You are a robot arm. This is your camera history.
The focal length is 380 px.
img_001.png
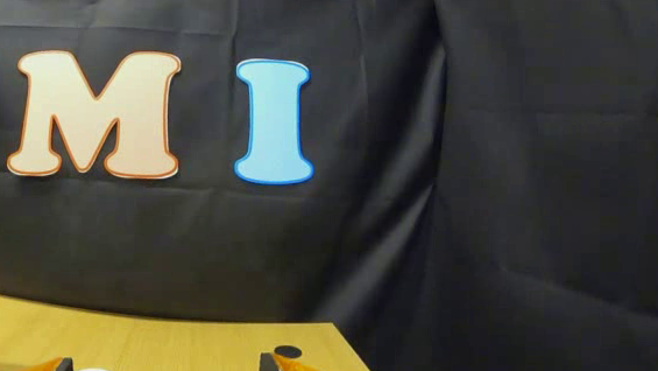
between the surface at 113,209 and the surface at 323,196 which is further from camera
the surface at 323,196
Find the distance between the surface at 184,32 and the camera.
75.6cm
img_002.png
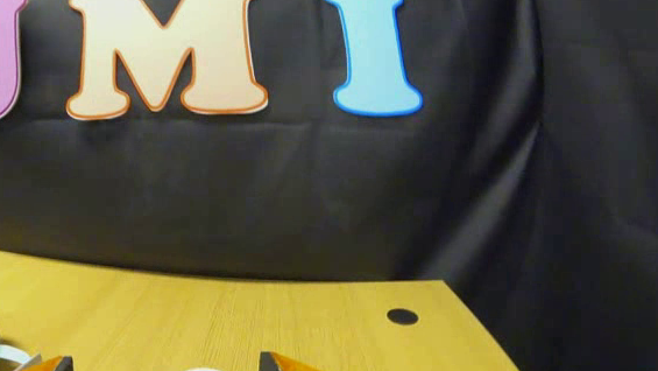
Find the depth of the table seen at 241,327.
52.9cm
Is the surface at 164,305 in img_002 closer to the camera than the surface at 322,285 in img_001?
yes
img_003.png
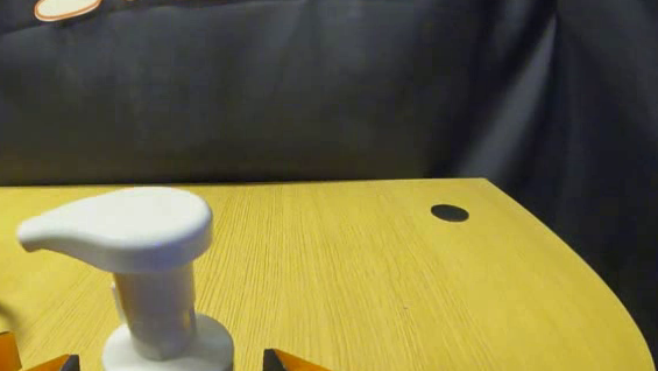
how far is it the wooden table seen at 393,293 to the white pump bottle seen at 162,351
28.5cm
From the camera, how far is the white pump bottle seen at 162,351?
9.5cm
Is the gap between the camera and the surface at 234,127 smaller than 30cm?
no
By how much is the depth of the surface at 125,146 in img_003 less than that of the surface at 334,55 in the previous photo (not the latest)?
11.8cm
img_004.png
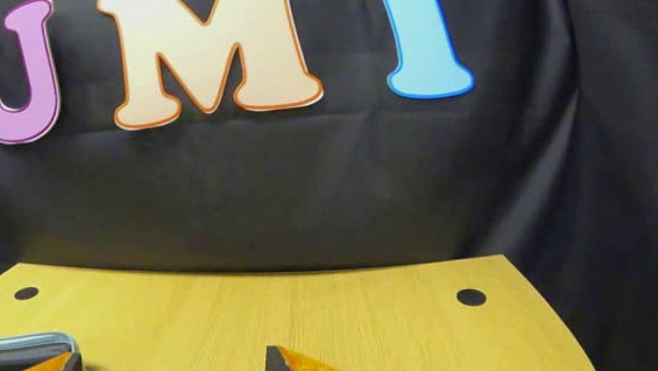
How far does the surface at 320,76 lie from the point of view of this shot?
63.0cm
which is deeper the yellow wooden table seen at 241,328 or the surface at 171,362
the yellow wooden table seen at 241,328
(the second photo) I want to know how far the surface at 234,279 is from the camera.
68.6cm
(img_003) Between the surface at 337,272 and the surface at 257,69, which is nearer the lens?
the surface at 337,272
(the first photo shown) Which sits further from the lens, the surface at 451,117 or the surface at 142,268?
the surface at 451,117
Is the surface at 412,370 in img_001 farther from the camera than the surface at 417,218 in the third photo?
yes
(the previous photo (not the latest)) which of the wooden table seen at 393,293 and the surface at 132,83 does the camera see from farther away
the surface at 132,83
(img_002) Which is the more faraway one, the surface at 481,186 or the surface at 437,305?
the surface at 481,186
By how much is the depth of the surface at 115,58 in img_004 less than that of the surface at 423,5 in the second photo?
14.5cm
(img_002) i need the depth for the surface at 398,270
76.7cm
